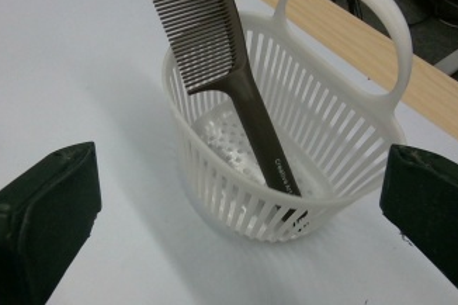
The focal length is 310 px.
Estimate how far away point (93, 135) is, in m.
0.260
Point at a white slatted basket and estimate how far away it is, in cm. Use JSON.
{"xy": [339, 137], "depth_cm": 19.6}
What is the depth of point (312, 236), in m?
0.215
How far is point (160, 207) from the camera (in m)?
0.226
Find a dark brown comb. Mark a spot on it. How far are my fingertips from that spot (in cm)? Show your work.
Where the fingertips would meet: pixel (238, 153), depth ≈ 11.2 cm
Dark brown comb: pixel (212, 31), depth ≈ 17.8 cm
Ahead = object depth - fingertip depth = 17.8 - 11.2 = 6.6 cm
Right of the fingertips ≈ -1.0 cm
Down from the fingertips ≈ -6.7 cm
Total distance = √(ahead² + right² + down²) = √(6.6² + (-1.0)² + (-6.7)²) = 9.5 cm
